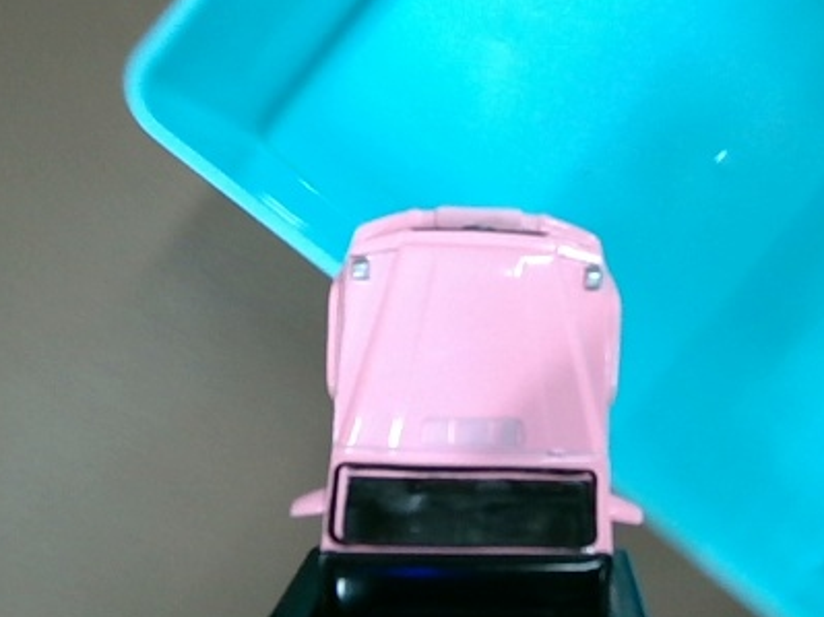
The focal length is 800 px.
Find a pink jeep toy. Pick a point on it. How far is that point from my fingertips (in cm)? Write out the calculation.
Where the fingertips would meet: pixel (472, 591), depth ≈ 16.4 cm
Pink jeep toy: pixel (471, 316), depth ≈ 13.6 cm
Ahead = object depth − fingertip depth = 13.6 − 16.4 = -2.8 cm
Right of the fingertips ≈ 0.2 cm
Down from the fingertips ≈ -5.7 cm
Distance = √(ahead² + right² + down²) = √((-2.8)² + 0.2² + (-5.7)²) = 6.4 cm
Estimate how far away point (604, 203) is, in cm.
32.2
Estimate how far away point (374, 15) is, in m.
0.30
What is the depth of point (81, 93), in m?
0.29
